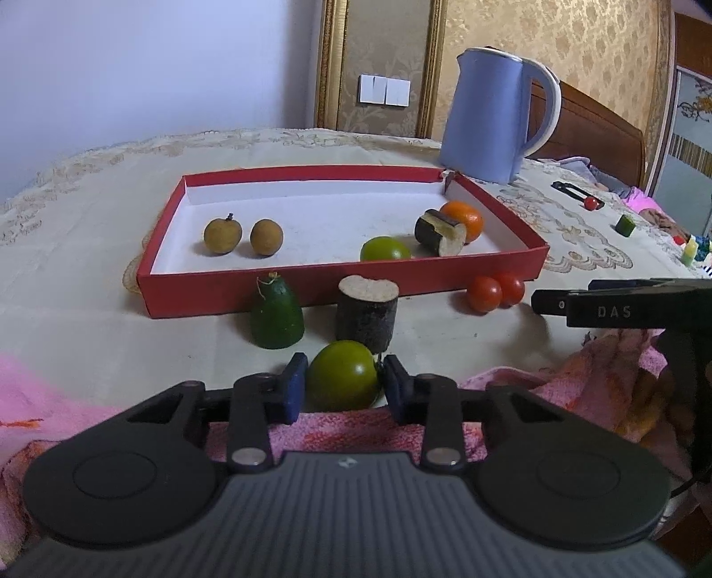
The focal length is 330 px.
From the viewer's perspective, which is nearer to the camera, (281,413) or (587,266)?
(281,413)

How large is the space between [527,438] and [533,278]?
24.2cm

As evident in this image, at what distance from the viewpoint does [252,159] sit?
0.466 meters

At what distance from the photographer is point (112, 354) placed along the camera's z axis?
0.506 ft

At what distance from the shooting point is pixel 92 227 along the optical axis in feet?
0.892

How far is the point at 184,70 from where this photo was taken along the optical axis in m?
0.722

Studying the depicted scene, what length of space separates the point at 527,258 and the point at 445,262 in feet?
0.279

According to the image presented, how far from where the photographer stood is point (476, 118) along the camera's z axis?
1.511 ft

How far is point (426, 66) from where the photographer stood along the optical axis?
2.874 feet

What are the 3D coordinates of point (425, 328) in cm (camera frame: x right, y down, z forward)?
(4.9, 3.0, 20.3)

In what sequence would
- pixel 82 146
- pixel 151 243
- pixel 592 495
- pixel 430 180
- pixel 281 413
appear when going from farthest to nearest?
1. pixel 82 146
2. pixel 430 180
3. pixel 151 243
4. pixel 281 413
5. pixel 592 495

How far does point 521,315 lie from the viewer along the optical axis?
221 mm

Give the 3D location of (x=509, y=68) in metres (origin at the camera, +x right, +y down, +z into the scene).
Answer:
(0.258, -0.337, 0.398)

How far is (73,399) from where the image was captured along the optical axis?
0.406ft

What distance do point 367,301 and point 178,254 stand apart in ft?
0.543

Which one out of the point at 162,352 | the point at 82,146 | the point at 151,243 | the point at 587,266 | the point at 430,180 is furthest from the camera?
the point at 82,146

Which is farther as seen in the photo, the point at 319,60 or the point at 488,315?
the point at 319,60

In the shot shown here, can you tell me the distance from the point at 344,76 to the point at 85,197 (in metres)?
0.771

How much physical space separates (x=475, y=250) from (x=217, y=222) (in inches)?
8.87

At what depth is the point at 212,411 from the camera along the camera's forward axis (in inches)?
3.43

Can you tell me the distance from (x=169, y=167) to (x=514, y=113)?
54.7 centimetres

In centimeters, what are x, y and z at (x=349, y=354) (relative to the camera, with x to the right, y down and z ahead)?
(0.1, 3.1, 13.9)
